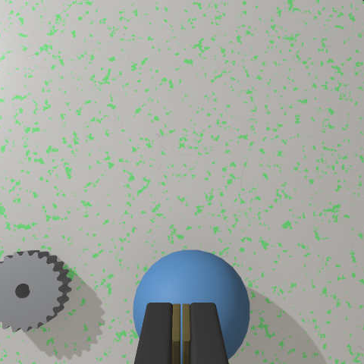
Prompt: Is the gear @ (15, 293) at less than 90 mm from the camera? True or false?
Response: False.

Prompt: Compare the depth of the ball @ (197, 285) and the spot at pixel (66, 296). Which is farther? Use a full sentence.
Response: In this photo, of the ball @ (197, 285) and the spot at pixel (66, 296), the more distant one is the spot at pixel (66, 296).

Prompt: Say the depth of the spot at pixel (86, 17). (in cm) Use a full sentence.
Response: The distance between the lens and the spot at pixel (86, 17) is 23.8 cm.

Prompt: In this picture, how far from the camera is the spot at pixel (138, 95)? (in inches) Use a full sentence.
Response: Looking through the camera, the spot at pixel (138, 95) is about 9.1 in away.

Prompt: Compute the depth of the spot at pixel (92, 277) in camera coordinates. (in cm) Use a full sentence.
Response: The camera sees the spot at pixel (92, 277) at a depth of 21.3 cm.

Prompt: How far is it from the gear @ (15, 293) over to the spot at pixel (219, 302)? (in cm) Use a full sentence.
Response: The gear @ (15, 293) and the spot at pixel (219, 302) are 10.5 cm apart.

